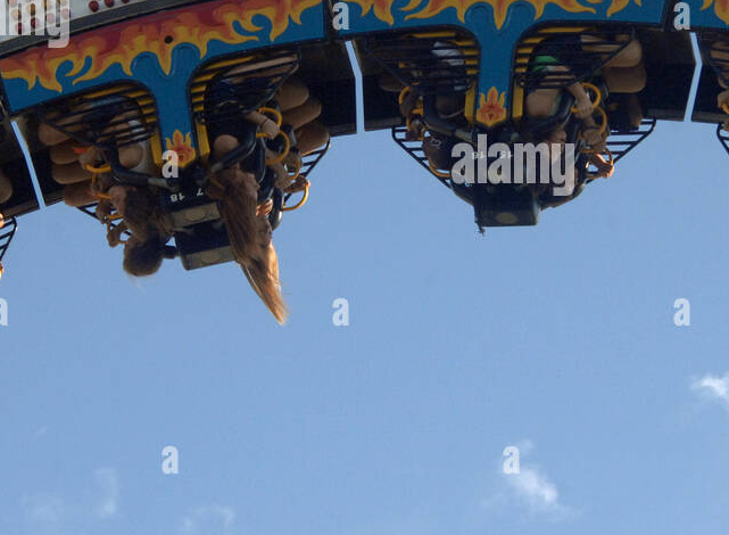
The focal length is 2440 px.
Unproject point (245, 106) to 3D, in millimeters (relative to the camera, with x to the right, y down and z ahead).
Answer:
(-1486, -2005, 30535)

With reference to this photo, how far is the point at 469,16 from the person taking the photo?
30.0 meters

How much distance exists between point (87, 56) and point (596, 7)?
20.9 ft

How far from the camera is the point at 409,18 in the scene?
1187 inches

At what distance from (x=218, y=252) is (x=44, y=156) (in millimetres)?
2810

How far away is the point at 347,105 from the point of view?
103ft

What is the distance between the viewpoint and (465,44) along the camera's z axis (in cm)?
3010

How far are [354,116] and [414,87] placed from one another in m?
1.39

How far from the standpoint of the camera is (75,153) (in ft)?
103

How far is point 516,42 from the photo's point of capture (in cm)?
2986

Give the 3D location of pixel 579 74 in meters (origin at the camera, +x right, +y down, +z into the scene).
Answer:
(2.67, -2.39, 30.21)

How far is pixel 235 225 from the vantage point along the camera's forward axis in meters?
30.2

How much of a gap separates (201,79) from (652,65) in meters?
5.67

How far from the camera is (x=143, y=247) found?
30.7 m

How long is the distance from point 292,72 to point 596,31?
3.83 metres

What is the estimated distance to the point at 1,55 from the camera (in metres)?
30.8

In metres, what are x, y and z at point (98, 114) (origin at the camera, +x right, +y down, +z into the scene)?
(-3.32, -1.92, 30.77)

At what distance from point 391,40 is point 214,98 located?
2319mm
